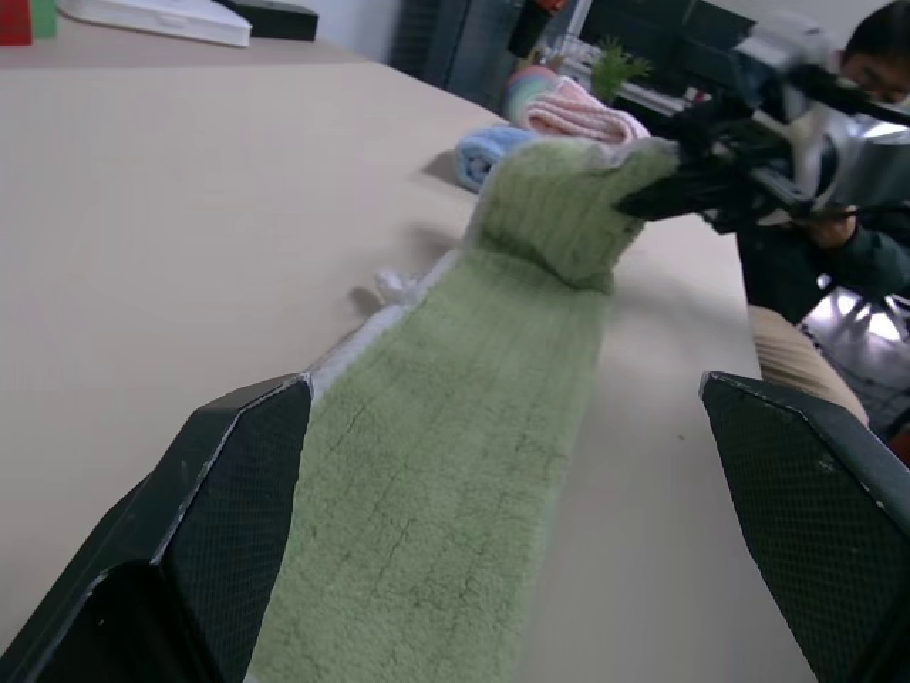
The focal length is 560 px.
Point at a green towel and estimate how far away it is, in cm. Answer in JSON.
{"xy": [437, 448], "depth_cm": 21.1}
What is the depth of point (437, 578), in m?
0.166
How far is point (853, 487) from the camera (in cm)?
6.4
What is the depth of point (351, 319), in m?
0.274
